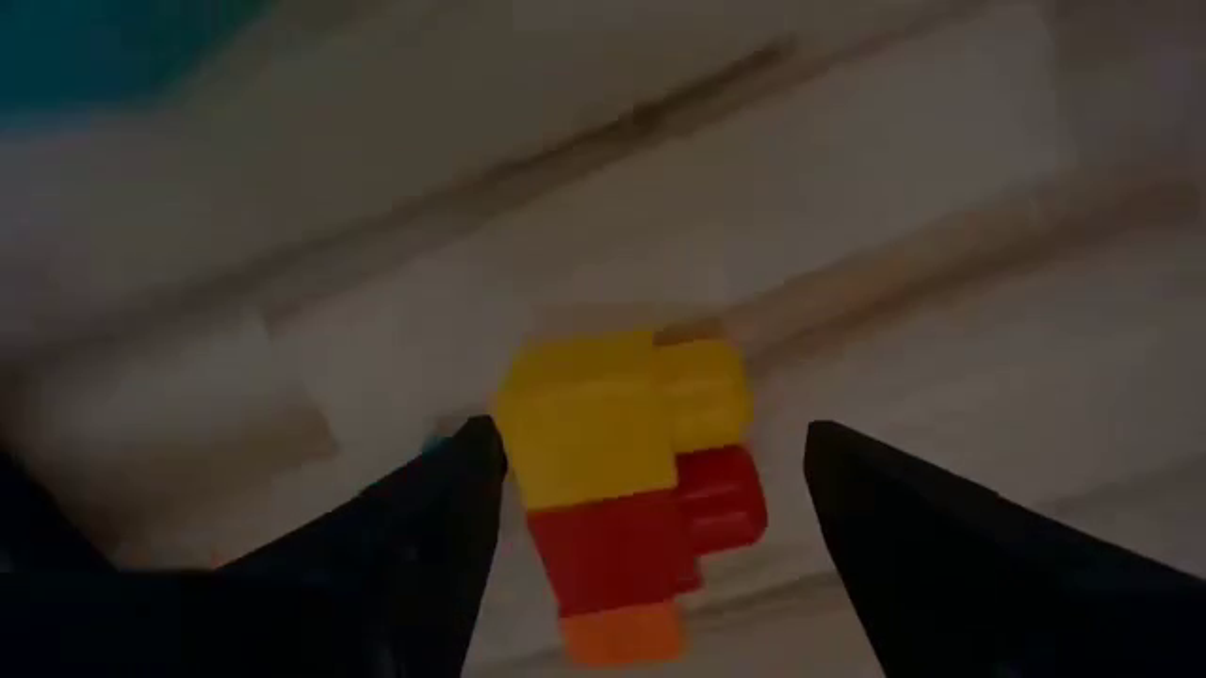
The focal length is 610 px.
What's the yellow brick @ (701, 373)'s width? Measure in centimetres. Approximately 1.8 centimetres.
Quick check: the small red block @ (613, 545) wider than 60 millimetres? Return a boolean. False
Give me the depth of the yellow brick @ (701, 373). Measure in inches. Approximately 5.2 inches.
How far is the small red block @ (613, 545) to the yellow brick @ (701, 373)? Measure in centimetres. Approximately 4.3 centimetres.
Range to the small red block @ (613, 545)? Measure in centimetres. Approximately 13.7 centimetres.
